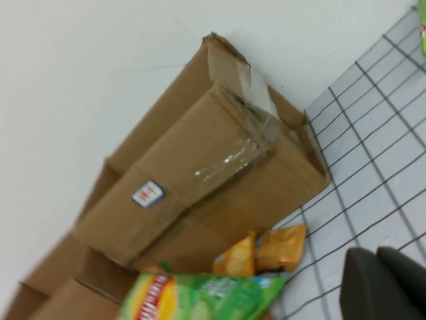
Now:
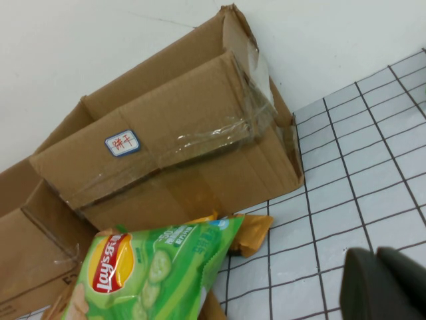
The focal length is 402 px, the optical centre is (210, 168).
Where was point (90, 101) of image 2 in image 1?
[113, 160]
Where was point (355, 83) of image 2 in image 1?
[355, 62]
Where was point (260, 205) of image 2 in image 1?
[294, 212]
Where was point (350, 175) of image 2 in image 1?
[374, 158]
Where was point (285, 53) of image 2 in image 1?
[277, 57]
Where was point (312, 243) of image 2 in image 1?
[353, 239]
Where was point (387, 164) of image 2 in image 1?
[406, 137]
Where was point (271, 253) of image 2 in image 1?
[316, 259]
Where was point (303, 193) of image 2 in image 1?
[333, 190]
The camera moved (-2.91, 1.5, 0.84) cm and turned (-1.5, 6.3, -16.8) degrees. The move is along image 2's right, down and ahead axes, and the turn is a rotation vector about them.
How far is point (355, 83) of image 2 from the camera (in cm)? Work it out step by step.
Match in image 1: (355, 62)
Lens distortion: small
Corrected for the turn = (355, 62) rotated by (1.5, -6.3, 16.8) degrees = (333, 94)
Shift in x = 333 - 355 = -22 px
Pixels from centre = 333 - 210 = 123 px
Depth = (focal length × move right - pixels from centre × move ahead) / shift = (402 × (-2.91) - 123 × 0.84) / (-22) = (-1169.82 - 103.32) / (-22) = -1273.14 / (-22) = 57.9 cm
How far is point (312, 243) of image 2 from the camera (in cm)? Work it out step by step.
Match in image 1: (353, 239)
Lens distortion: small
Corrected for the turn = (353, 239) rotated by (1.5, -6.3, 16.8) degrees = (281, 257)
Shift in x = 281 - 312 = -31 px
Pixels from centre = 281 - 210 = 71 px
Depth = (focal length × move right - pixels from centre × move ahead) / shift = (402 × (-2.91) - 71 × 0.84) / (-31) = (-1169.82 - 59.64) / (-31) = -1229.46 / (-31) = 39.7 cm
